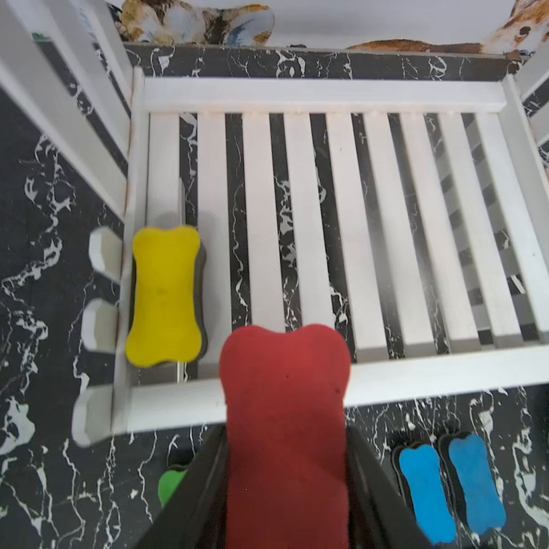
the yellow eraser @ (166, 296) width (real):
0.04 meters
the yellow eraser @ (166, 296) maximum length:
0.07 meters
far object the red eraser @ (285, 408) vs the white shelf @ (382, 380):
the white shelf
